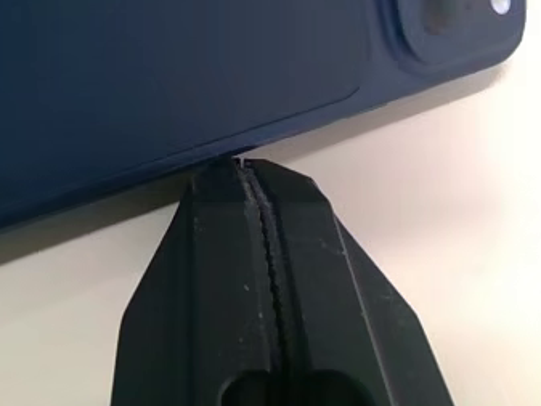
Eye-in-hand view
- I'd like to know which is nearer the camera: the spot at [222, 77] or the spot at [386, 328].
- The spot at [386, 328].
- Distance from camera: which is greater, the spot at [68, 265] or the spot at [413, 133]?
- The spot at [413, 133].
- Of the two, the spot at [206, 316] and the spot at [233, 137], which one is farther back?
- The spot at [233, 137].
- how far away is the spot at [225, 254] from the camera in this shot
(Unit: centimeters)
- About 6.9 centimetres.
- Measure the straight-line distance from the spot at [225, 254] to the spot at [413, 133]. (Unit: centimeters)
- About 6.3 centimetres.
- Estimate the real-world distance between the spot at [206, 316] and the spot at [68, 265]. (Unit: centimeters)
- About 3.5 centimetres.
